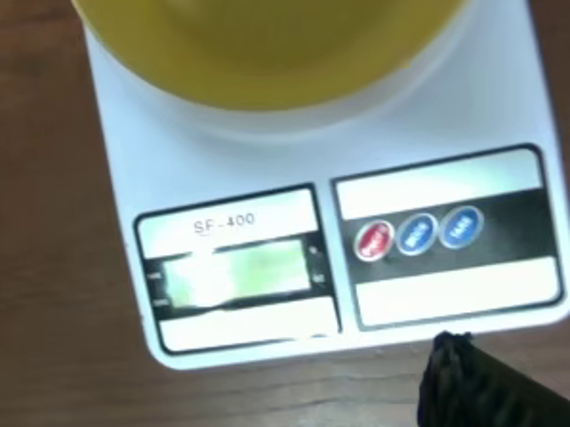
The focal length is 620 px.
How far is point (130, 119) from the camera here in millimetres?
220

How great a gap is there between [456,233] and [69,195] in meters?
0.148

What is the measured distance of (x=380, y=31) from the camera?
18.8 cm

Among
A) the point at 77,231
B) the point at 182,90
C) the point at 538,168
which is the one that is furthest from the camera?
the point at 77,231

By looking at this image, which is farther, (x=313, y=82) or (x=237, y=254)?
(x=237, y=254)

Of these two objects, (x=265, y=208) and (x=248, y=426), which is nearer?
(x=265, y=208)

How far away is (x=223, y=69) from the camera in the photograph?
190 mm

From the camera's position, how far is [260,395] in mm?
249

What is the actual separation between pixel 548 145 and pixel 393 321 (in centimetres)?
7.8

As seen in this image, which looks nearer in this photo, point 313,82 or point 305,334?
point 313,82

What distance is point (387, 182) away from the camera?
0.222 metres

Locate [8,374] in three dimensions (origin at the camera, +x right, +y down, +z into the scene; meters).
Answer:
(-0.118, 0.069, 0.252)

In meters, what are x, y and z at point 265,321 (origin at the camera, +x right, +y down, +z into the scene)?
(-0.008, 0.039, 0.231)

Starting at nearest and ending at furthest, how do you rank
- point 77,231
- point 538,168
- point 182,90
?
point 182,90, point 538,168, point 77,231

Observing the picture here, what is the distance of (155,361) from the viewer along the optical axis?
24.9 centimetres

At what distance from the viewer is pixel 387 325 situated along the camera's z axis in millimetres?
231

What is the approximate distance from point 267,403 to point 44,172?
129mm

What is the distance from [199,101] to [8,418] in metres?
0.176

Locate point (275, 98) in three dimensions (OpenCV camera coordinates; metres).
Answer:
(-0.003, -0.032, 0.171)

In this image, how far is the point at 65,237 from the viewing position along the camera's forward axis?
24.8 cm

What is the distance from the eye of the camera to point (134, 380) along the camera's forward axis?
0.822 ft

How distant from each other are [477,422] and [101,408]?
19.9 cm
